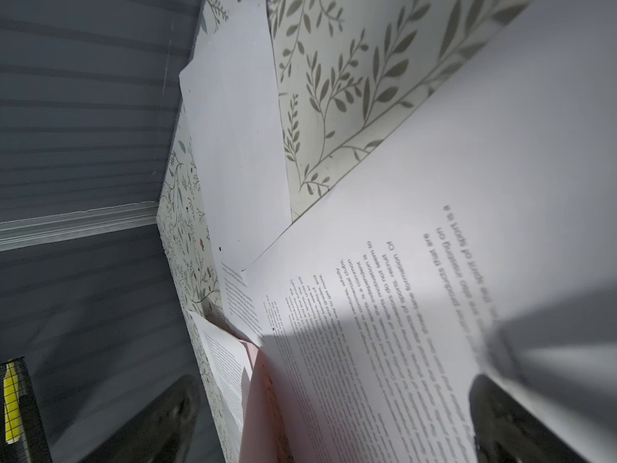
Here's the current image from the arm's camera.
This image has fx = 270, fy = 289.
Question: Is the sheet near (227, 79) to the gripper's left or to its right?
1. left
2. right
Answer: 1.

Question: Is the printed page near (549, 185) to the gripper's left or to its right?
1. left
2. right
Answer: 2.

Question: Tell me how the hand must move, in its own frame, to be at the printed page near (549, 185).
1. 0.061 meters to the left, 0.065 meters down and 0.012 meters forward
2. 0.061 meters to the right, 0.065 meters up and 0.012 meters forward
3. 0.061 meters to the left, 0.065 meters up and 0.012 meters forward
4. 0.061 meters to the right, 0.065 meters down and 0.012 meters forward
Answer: 2.

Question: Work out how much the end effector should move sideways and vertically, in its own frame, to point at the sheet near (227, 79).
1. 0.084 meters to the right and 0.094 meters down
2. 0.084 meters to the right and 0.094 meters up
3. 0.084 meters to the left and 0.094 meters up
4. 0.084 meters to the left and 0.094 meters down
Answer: 3.

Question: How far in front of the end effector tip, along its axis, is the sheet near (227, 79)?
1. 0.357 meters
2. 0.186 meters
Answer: 2.

